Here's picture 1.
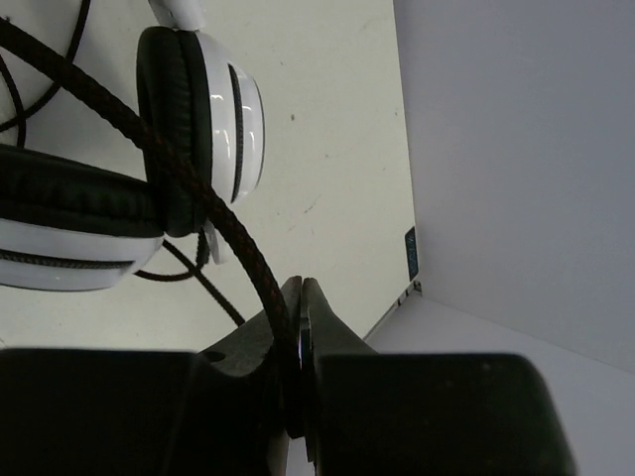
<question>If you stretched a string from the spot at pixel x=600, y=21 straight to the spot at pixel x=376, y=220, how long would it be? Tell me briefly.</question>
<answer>The distance is about 343 mm.</answer>
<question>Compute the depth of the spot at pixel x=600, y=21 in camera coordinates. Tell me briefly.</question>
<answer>Maybe 386 mm.</answer>
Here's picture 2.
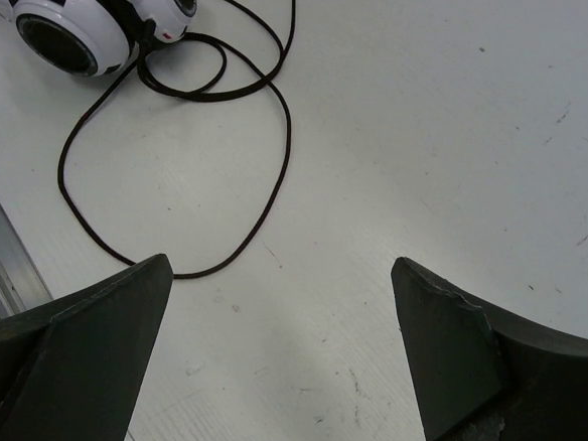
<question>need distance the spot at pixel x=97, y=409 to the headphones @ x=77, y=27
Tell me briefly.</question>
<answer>Roughly 333 mm in a straight line.</answer>
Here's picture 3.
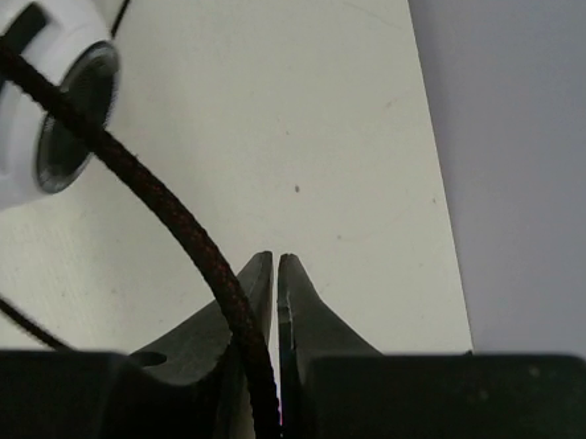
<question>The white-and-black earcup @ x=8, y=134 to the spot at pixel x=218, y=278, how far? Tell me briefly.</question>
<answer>124 mm</answer>
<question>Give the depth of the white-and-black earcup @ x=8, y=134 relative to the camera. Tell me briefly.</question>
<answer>It's about 172 mm away.</answer>
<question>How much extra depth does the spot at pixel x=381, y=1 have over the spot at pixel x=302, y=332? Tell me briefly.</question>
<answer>Roughly 486 mm farther from the camera.</answer>
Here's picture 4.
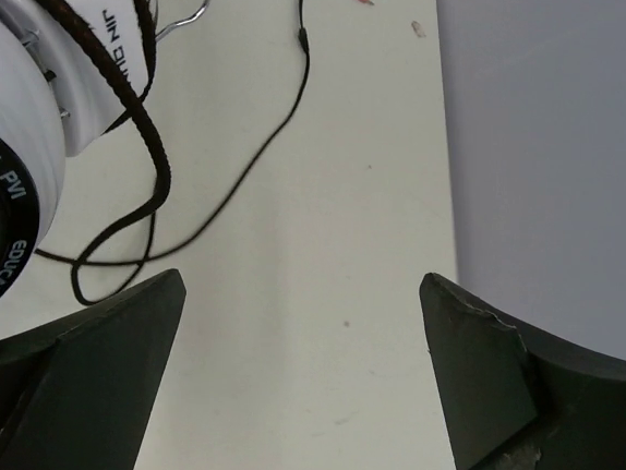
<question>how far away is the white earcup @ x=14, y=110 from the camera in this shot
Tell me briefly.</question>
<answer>It's about 95 mm away.</answer>
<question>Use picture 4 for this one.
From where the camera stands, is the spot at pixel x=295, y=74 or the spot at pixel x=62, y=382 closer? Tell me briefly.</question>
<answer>Pretty sure it's the spot at pixel x=62, y=382.</answer>
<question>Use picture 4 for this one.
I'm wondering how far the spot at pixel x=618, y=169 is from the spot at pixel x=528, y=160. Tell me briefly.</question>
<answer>roughly 110 mm</answer>
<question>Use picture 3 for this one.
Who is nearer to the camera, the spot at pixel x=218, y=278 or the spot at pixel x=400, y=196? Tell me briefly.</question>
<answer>That's the spot at pixel x=218, y=278.</answer>
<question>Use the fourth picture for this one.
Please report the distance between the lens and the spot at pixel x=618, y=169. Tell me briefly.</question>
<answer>Roughly 478 mm from the viewpoint.</answer>
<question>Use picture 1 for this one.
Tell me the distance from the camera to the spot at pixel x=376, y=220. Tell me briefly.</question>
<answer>That's 597 mm.</answer>
